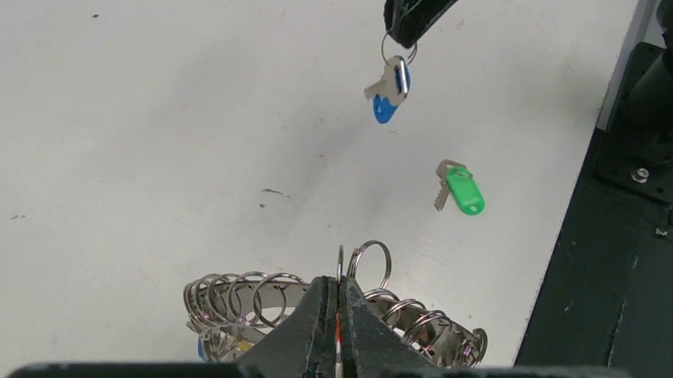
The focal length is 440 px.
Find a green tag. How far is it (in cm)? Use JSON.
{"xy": [462, 183], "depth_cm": 39.0}
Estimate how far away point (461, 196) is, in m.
0.383
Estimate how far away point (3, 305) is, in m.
0.332
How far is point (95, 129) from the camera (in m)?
0.413
